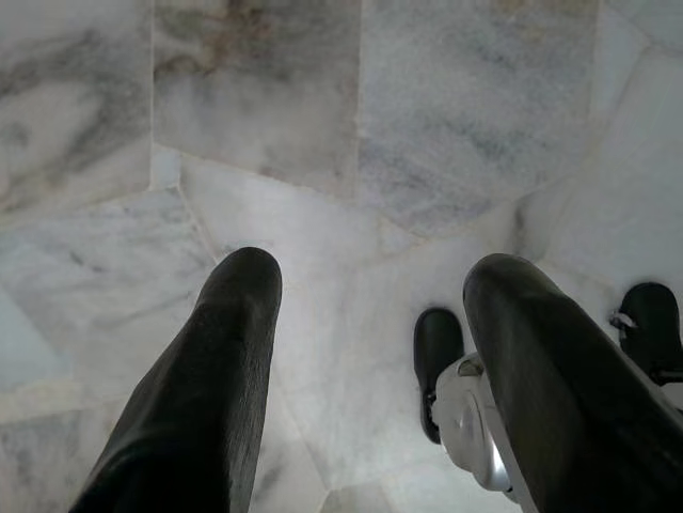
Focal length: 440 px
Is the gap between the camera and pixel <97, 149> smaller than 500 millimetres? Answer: no
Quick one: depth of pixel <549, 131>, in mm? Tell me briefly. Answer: Roughly 601 millimetres from the viewpoint.
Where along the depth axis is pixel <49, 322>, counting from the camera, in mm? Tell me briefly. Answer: Maybe 708 millimetres.
